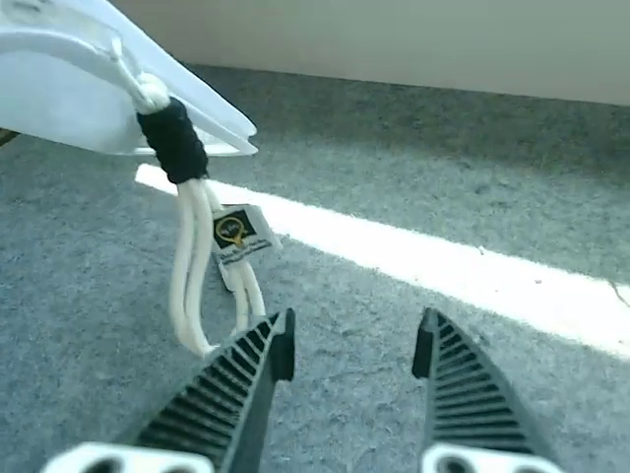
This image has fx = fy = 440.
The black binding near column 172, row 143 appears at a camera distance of 17.4 centimeters.
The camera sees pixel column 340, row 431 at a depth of 25.5 centimeters.
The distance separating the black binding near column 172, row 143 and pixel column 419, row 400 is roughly 19.3 centimeters.
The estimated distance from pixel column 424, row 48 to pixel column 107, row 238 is 35.6 centimeters.
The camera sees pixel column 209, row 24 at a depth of 56.3 centimeters.
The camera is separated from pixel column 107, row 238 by 40.9 centimeters.
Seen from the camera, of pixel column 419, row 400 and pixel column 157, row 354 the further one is pixel column 157, row 354.
